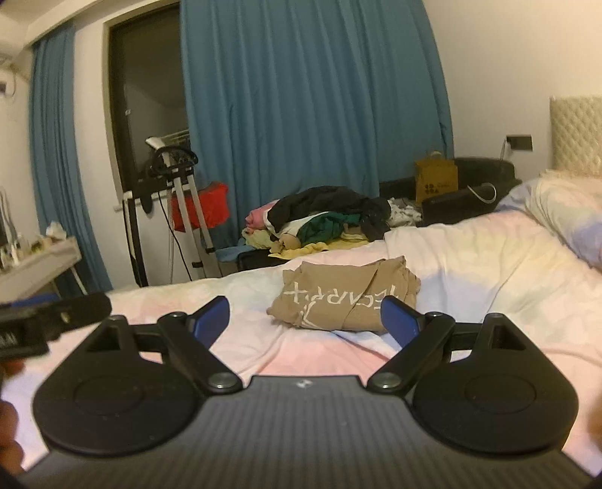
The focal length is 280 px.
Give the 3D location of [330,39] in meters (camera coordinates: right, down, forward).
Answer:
(0.162, -1.209, 1.457)

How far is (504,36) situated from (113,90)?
2.527 metres

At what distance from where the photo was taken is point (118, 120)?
154.3 cm

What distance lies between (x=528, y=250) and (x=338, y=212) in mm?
906

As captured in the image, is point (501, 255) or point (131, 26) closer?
point (501, 255)

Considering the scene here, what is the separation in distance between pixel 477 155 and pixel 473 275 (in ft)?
4.721

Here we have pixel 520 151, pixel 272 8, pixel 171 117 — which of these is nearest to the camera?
pixel 520 151

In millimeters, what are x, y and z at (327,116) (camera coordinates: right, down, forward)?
(140, -698, 1599)

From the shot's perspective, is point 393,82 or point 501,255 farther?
point 393,82

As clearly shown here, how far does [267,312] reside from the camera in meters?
0.514

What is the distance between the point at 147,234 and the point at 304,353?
63.87 inches

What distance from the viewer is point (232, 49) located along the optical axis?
4.577 feet

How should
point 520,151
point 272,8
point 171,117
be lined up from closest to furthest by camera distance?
point 520,151
point 272,8
point 171,117

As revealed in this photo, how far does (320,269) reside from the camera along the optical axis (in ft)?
1.840

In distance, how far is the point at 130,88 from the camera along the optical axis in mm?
1509

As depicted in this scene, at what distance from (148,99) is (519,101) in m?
2.318

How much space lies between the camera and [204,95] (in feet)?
4.692

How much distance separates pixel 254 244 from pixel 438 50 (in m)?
1.815

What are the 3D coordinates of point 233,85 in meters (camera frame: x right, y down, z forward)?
(-0.425, -0.871, 1.469)

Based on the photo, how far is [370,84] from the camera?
158.5cm

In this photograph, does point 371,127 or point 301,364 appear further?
point 371,127

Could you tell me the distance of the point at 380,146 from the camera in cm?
168.4

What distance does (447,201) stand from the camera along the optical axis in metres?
1.120
